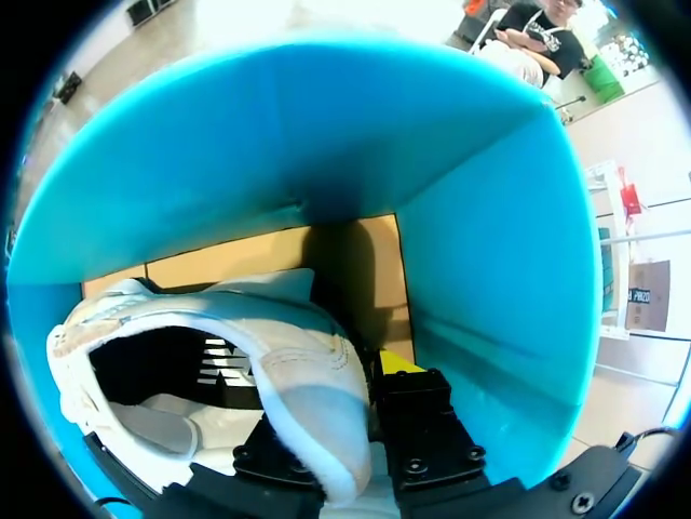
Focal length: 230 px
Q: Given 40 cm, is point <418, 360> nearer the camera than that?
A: Yes
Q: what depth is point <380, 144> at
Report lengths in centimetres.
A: 6.1 cm
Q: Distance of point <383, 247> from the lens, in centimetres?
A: 16.3 cm
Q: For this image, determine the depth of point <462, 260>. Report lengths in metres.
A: 0.094 m
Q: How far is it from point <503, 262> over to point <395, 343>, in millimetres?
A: 114 mm
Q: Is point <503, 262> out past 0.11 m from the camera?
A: No
